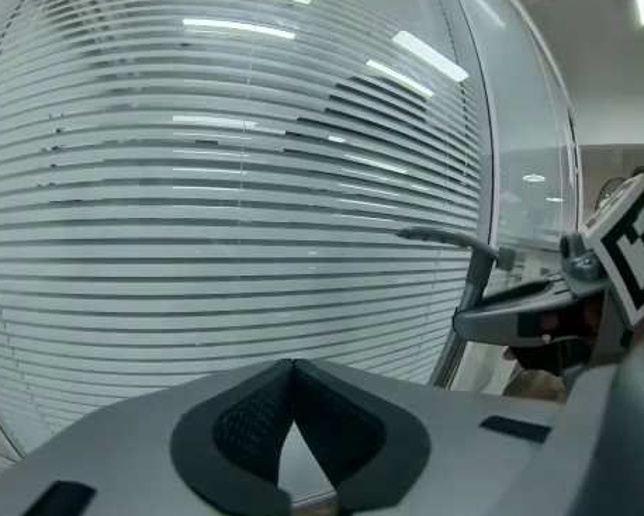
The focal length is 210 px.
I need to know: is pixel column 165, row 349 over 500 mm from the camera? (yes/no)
No.
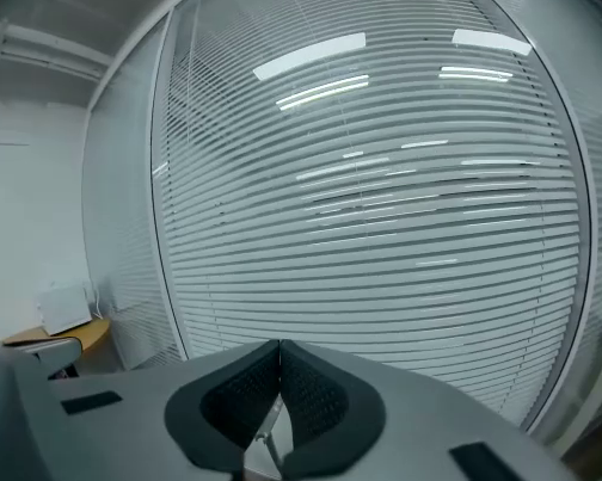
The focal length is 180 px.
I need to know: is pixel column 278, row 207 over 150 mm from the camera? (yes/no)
Yes.
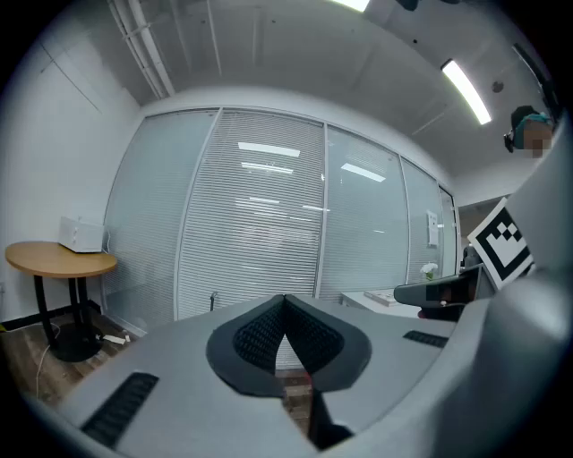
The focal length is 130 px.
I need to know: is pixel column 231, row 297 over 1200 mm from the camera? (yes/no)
No.
